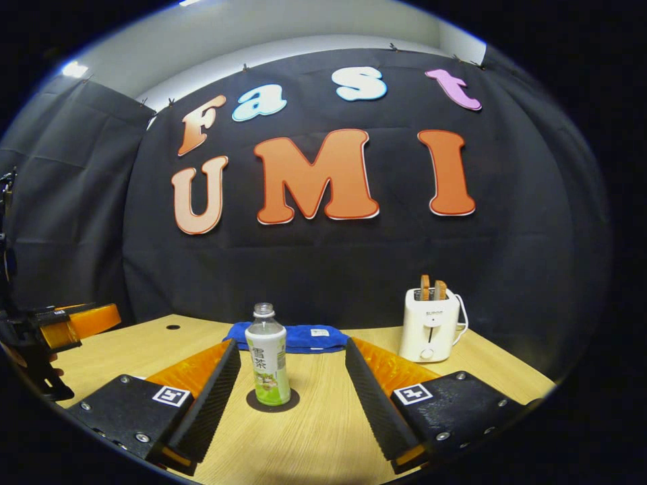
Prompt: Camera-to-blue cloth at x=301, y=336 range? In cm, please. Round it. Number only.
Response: 50

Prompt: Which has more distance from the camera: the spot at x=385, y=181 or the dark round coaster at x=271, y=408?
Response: spot at x=385, y=181

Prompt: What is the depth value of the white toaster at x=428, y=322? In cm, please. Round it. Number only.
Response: 34

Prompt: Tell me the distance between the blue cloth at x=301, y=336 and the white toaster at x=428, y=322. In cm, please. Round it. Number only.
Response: 31

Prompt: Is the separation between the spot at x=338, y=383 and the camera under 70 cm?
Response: Yes.

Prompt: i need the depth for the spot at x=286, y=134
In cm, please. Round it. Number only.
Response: 60

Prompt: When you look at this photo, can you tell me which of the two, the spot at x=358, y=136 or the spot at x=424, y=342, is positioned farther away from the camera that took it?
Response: spot at x=358, y=136

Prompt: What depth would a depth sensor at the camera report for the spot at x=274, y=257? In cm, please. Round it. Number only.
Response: 61

